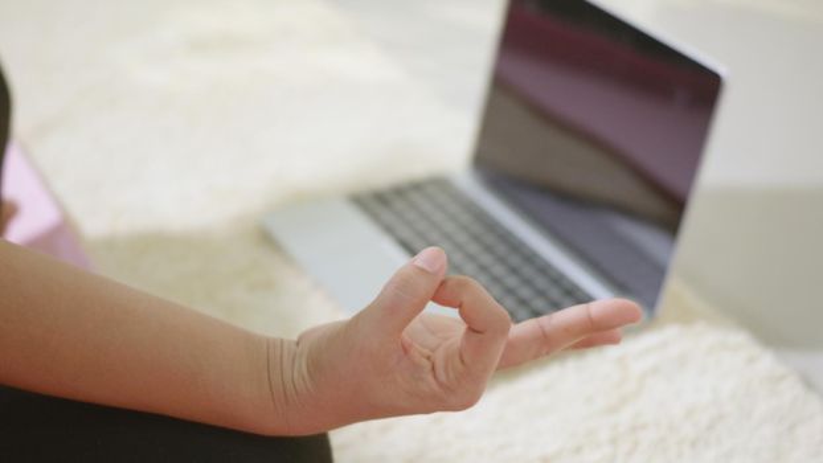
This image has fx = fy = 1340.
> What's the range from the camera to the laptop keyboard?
104.8 cm
